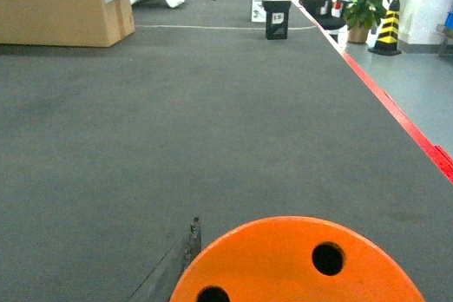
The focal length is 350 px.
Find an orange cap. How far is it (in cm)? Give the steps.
Pixel: (298, 293)
Edge pixels: (176, 287), (416, 287)
Size in the image = 416 − 176 = 240 px
True size ≈ 4.9 cm
Depth = focal length × true size ÷ size in the image = 350 × 4.9 ÷ 240 = 7.1 cm
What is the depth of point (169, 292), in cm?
6.7
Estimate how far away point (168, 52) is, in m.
1.116
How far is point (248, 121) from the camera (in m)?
0.692
